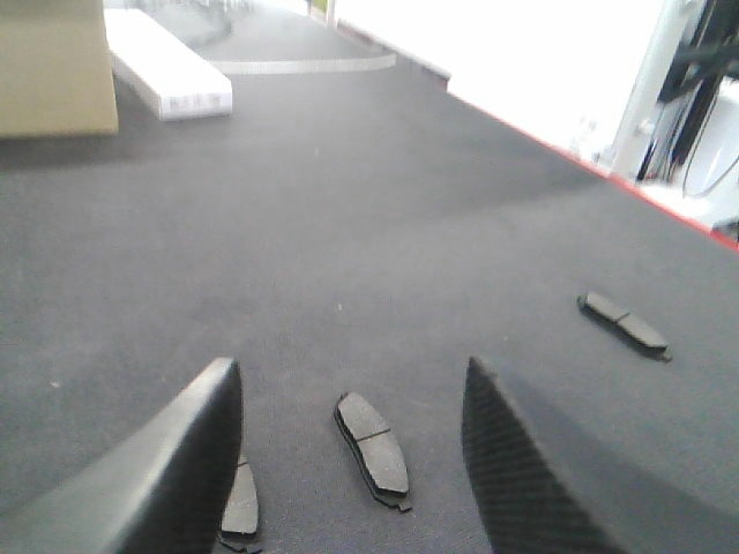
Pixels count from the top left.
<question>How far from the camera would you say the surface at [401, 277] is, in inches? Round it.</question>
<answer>27 inches</answer>
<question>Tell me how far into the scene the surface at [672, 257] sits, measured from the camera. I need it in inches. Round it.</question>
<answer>31 inches</answer>
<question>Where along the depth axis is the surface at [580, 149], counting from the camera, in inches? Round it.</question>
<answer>43 inches</answer>
